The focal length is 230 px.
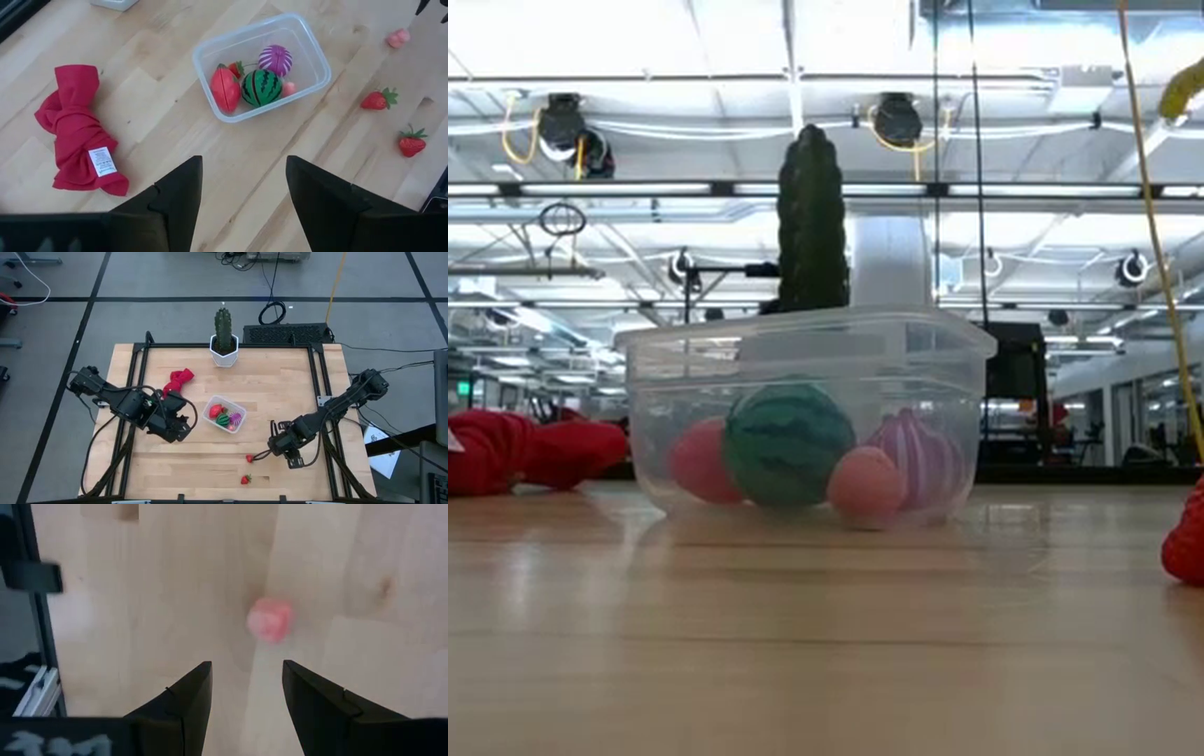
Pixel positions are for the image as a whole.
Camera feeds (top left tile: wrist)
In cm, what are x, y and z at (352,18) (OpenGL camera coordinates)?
(24.0, 20.8, -42.5)

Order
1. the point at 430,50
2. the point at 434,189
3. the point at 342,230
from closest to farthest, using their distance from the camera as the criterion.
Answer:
the point at 342,230 < the point at 434,189 < the point at 430,50

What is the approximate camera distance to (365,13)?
428 millimetres

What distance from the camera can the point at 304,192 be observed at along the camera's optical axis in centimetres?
8.7

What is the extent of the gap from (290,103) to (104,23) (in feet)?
1.181

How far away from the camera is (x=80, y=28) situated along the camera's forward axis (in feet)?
1.307

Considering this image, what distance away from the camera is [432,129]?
15.32 inches

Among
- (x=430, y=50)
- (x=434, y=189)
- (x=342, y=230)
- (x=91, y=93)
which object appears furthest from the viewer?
(x=430, y=50)

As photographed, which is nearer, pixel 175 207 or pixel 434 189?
pixel 175 207

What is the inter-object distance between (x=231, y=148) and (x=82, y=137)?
218mm

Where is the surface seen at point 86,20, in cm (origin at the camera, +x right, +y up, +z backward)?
(-25.0, 19.3, -40.1)

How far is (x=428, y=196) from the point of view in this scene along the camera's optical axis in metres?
0.367

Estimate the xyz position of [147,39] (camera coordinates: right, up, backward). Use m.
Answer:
(-0.139, 0.159, -0.400)

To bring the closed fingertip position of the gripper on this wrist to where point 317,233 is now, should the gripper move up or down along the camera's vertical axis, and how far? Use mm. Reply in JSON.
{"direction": "down", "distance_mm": 18}

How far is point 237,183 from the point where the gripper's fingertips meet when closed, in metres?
0.260

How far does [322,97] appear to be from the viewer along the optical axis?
393 mm

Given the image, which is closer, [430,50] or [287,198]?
[287,198]

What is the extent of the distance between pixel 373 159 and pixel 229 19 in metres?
0.350

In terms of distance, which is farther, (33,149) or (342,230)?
(33,149)

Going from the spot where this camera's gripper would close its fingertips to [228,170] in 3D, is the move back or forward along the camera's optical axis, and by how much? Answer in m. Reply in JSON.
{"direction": "forward", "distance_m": 0.254}

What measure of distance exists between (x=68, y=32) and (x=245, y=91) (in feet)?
1.095

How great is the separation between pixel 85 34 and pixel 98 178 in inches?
10.32

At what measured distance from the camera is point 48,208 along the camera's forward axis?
343 mm

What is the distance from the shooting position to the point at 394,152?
379mm

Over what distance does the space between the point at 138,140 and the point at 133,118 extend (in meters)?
0.039

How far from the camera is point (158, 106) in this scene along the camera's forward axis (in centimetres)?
37.9

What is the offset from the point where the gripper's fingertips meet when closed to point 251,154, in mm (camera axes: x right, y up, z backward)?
(32, -23, -261)
